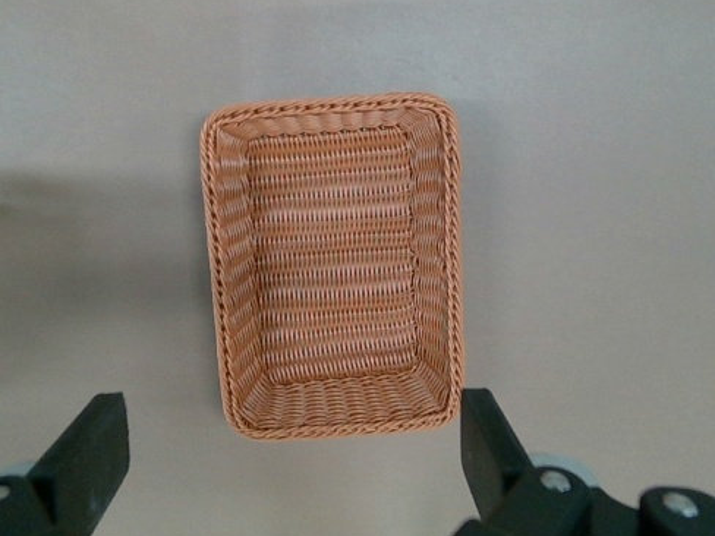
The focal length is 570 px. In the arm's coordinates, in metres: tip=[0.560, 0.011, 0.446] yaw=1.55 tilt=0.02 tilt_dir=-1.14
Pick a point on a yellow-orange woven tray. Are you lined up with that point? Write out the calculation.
Yellow-orange woven tray: at (333, 192)
Spot straight below the gripper: (324, 199)
Gap right in the image: about 0.011 m
Gap up in the image: about 0.007 m
Image right, in the arm's axes = (cos(yaw), sin(yaw)) = (cos(1.55), sin(1.55)) = (0.021, 1.000)
Image up, in the arm's axes = (-sin(yaw), cos(yaw)) = (-1.000, 0.021)
Move = gap right * image right + gap up * image up = 0.011 * (0.021, 1.000) + 0.007 * (-1.000, 0.021) = (-0.007, 0.011) m
Target = tip + move = (0.560, 0.011) + (-0.007, 0.011) = (0.553, 0.022) m
Distance to move = sqrt((-0.007)^2 + 0.011^2) = 0.013 m
Lined up (within 0.02 m)? 0.013 < 0.02, so yes
